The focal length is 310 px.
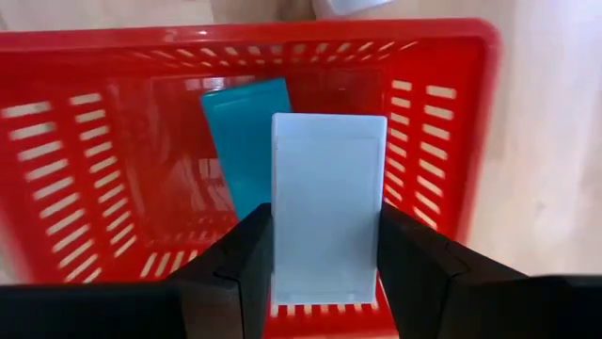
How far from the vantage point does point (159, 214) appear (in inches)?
6.27

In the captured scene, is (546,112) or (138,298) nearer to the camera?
(138,298)

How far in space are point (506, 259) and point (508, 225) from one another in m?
0.024

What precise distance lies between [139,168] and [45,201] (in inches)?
1.88

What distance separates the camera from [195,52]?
9.7cm

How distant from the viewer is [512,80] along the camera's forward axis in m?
0.150

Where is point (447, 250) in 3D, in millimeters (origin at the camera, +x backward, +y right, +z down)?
(-69, 34, 19)

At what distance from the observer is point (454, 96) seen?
102mm

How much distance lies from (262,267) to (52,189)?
0.280 ft

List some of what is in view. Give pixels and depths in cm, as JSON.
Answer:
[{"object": "teal block", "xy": [239, 132], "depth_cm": 13.2}, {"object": "white rectangular block", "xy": [327, 188], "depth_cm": 9.4}]

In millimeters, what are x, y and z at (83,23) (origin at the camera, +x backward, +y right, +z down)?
(-133, -95, -63)

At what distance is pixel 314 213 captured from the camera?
0.095m

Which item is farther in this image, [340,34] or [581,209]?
[581,209]

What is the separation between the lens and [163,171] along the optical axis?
15.2 centimetres

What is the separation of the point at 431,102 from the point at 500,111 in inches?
2.71

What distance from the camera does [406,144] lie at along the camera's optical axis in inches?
5.16

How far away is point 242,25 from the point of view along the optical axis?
86 millimetres

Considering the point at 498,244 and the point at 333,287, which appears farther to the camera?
the point at 498,244
